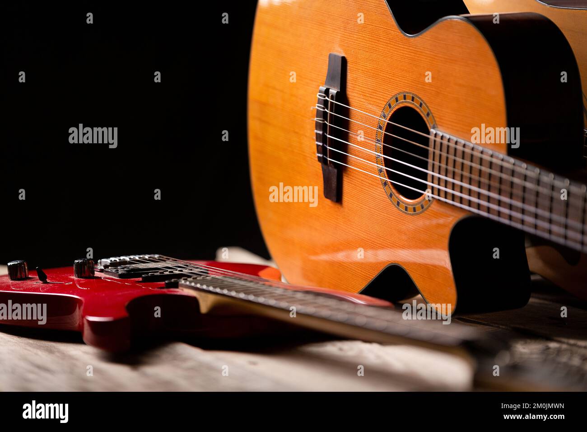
Operator: what is distance of the acoustic guitar bridge at (333, 125) to the camera
Answer in a sentence.
Robot: The camera is 1.2 m from the acoustic guitar bridge at (333, 125).
Operator: How far is the spot at pixel (296, 45) to the spot at pixel (324, 216)? Tell me briefly.
Robot: approx 0.2 m
Operator: Estimate depth: the spot at pixel (518, 299). Tell me briefly.
Robot: Close to 1.1 m.
